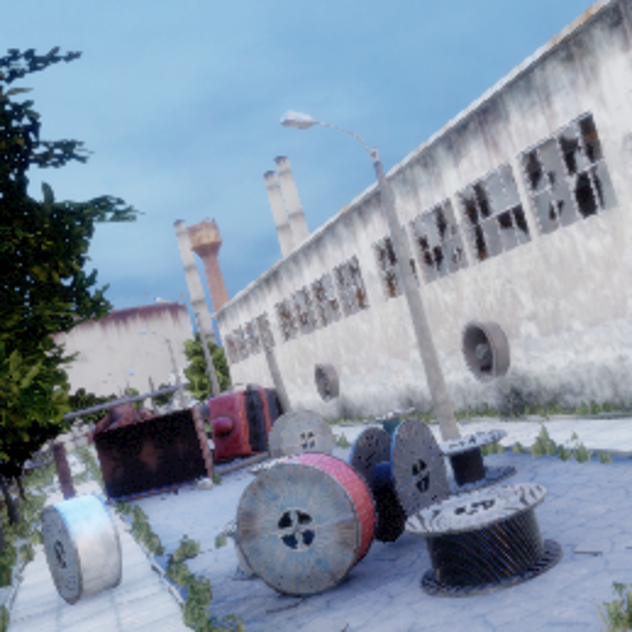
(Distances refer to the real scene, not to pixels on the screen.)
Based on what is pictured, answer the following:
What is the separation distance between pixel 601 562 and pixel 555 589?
2.92 feet

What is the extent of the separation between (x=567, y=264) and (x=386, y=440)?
9861 millimetres

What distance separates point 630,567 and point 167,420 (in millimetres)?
27268

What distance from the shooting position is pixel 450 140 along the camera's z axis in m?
26.3

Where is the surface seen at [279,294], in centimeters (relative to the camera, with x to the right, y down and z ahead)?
(-206, -145, 4988)

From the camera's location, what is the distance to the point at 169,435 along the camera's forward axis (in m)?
34.7

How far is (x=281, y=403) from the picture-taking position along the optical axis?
120ft

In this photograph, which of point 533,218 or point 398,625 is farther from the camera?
point 533,218

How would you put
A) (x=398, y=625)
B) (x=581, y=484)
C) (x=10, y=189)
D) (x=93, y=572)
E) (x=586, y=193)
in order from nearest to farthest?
(x=10, y=189) → (x=398, y=625) → (x=581, y=484) → (x=93, y=572) → (x=586, y=193)

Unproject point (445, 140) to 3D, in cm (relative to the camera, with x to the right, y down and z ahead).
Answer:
(460, -614, 2664)

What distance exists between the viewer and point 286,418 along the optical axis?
28.0m

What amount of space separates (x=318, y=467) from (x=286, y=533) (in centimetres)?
119

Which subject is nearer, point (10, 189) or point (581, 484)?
point (10, 189)

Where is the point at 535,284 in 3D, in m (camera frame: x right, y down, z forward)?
(6.87, -1.00, 23.53)

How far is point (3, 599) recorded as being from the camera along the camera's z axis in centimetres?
1980

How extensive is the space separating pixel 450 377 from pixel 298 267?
1672cm

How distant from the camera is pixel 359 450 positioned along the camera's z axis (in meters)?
14.1

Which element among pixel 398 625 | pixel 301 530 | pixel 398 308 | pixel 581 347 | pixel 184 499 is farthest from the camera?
pixel 398 308

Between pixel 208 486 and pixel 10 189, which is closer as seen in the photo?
pixel 10 189

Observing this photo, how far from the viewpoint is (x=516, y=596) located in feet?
31.8

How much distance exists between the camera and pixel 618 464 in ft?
49.3

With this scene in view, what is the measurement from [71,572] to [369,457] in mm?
6801

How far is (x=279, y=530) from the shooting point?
12534mm
